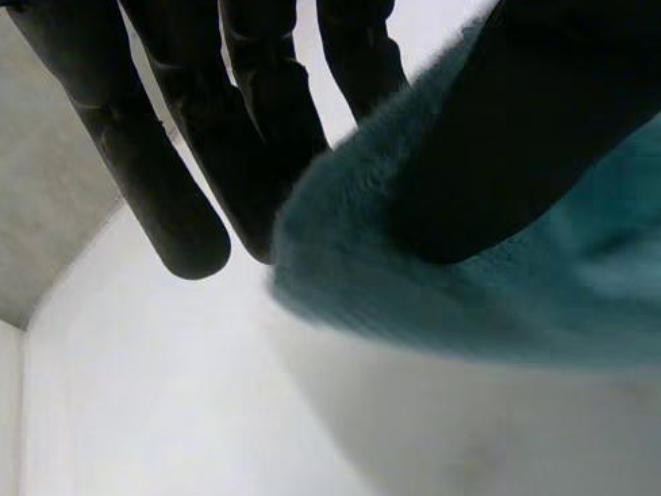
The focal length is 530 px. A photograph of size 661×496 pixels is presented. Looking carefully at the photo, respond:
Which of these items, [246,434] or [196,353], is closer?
[246,434]

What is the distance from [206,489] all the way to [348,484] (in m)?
0.089

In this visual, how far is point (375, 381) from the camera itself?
0.755ft

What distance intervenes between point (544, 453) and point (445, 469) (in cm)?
3.5

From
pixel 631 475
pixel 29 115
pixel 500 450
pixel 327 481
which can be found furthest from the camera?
pixel 29 115

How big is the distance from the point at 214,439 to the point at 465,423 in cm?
14.4

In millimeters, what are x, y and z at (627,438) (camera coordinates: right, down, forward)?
(88, 56, 153)

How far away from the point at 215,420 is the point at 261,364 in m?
0.039

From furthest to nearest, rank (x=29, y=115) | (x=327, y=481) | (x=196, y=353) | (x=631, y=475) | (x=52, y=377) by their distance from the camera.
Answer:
1. (x=29, y=115)
2. (x=52, y=377)
3. (x=196, y=353)
4. (x=327, y=481)
5. (x=631, y=475)

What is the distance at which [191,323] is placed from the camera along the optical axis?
14.31 inches

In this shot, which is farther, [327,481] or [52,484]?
[52,484]

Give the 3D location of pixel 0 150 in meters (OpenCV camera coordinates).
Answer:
(-0.357, -0.105, 0.578)

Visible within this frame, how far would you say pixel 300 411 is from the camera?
247 mm

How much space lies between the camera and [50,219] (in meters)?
0.622

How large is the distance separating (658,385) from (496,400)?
5.1 centimetres

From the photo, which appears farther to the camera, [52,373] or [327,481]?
[52,373]

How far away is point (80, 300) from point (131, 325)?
0.498 ft

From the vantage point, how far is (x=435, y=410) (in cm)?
20.1

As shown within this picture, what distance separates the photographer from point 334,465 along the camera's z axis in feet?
0.708

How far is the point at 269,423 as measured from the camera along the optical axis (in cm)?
25.5

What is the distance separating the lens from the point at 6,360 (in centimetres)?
54.6

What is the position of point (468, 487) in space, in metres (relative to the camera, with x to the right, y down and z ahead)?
(0.046, 0.080, 0.174)

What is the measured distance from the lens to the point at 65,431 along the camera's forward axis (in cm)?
39.7
